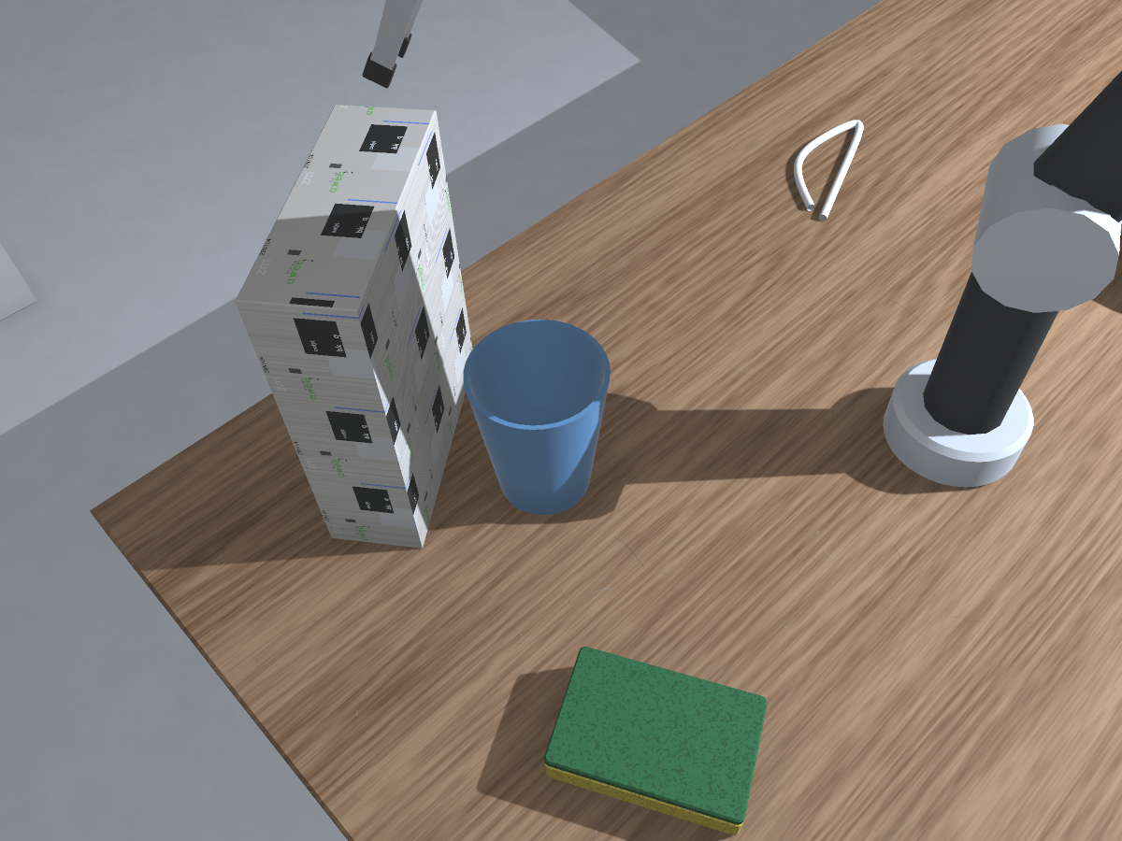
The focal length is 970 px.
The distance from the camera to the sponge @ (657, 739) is 500 mm.
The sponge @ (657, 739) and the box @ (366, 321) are 258 mm apart.
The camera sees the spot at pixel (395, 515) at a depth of 578 mm.
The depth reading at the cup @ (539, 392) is 619 mm.
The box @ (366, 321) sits 457 mm from the camera.
